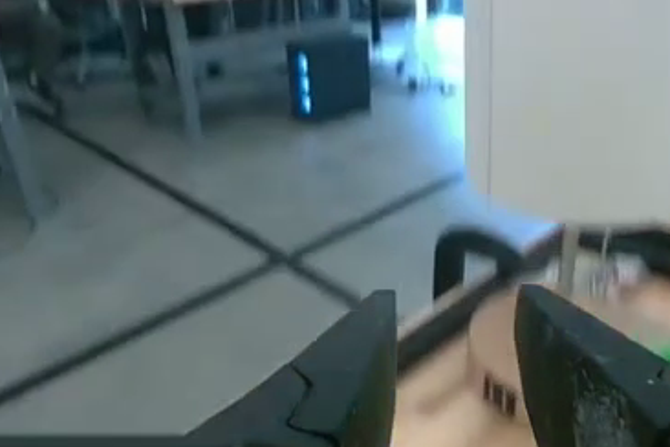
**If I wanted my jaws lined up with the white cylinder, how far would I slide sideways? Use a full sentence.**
I need to move sideways to line up with the white cylinder, and the move is 0.088m right.

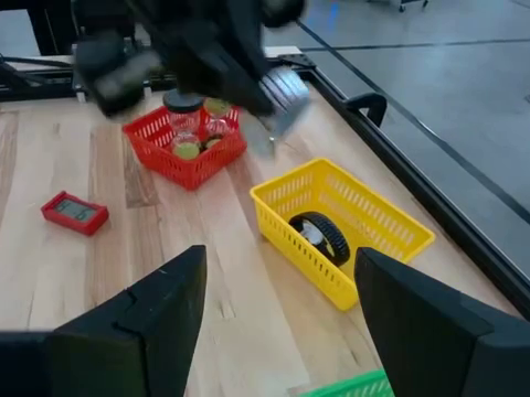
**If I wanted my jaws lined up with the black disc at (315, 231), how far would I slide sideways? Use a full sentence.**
I need to move sideways to line up with the black disc at (315, 231), and the move is 0.057m right.

